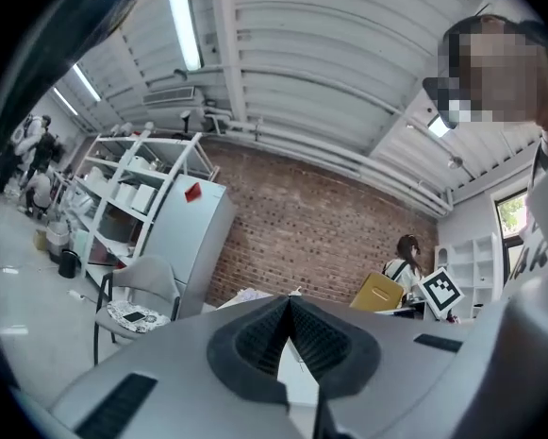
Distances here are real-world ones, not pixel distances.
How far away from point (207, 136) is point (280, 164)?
134.8 centimetres

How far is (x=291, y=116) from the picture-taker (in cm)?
181.1

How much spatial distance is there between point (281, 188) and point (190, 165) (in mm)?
1275

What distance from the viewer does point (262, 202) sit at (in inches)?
73.71

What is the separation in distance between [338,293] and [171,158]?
2.83m

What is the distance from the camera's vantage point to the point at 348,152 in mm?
1586

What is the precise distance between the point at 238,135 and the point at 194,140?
743mm

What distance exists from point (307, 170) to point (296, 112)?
2.773ft

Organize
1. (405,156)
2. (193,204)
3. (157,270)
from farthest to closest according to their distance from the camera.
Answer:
(405,156), (193,204), (157,270)

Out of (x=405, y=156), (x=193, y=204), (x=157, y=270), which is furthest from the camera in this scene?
(x=405, y=156)

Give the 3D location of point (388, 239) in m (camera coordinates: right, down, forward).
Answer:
(1.686, 0.284, 1.724)

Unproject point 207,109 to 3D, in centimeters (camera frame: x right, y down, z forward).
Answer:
(-103.6, -167.7, 181.4)

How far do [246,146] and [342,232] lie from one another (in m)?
1.96

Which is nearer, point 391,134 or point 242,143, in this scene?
point 391,134

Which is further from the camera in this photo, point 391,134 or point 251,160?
point 251,160

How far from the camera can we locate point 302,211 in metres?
1.84

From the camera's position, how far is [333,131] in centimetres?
179.1

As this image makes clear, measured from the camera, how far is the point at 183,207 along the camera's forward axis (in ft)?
3.79

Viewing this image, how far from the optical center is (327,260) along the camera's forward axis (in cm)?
165.2

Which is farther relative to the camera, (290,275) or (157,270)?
(290,275)

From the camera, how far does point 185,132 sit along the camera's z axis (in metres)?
1.80

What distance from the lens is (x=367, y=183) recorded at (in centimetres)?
197.4

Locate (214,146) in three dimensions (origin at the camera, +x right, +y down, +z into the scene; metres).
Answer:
(-0.997, -1.206, 2.173)
